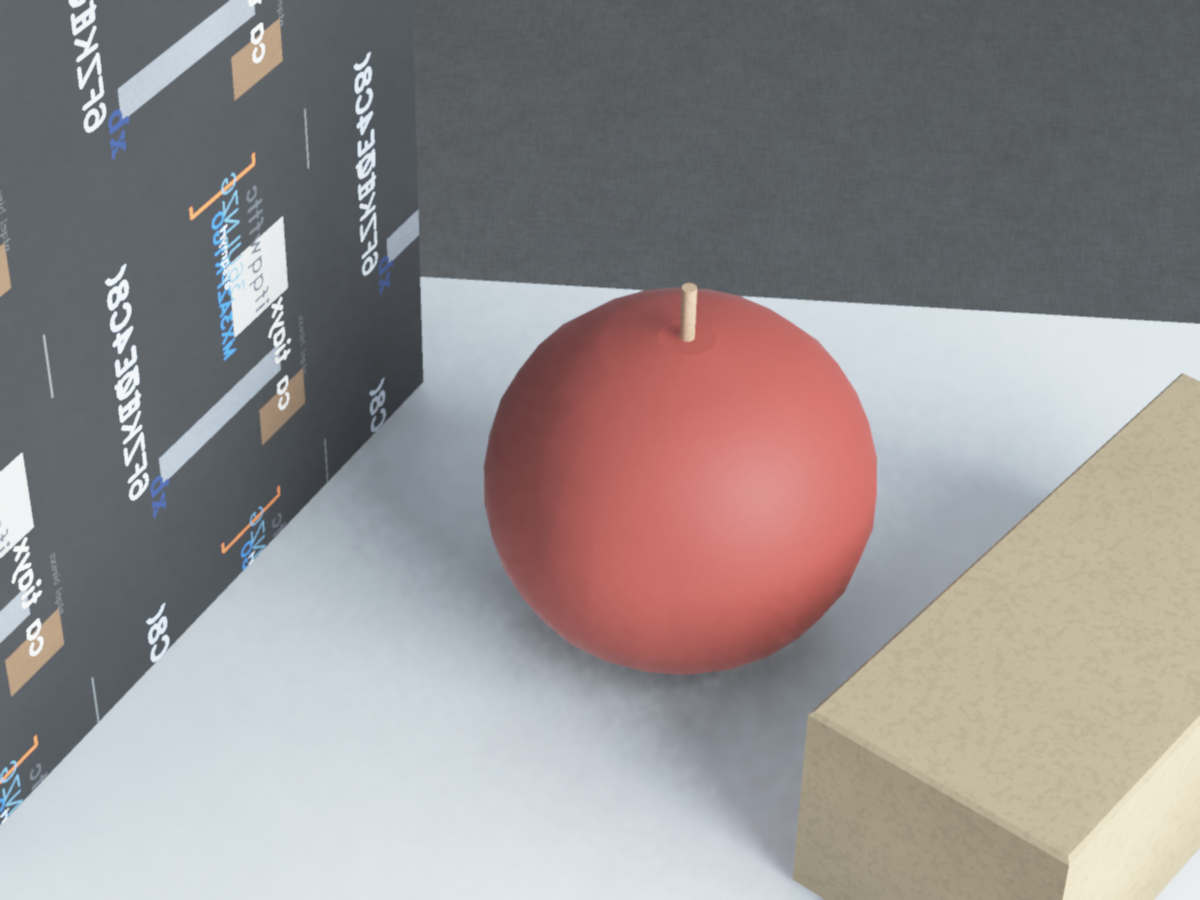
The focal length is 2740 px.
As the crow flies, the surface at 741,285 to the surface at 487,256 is 0.30 m.
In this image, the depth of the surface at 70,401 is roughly 0.43 m.
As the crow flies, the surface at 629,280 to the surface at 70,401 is 2.71 m.
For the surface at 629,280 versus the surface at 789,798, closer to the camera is the surface at 789,798.
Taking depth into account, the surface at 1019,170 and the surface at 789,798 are 2.92 m apart.
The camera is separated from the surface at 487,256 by 3.16 m.
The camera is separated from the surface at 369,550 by 0.51 m.
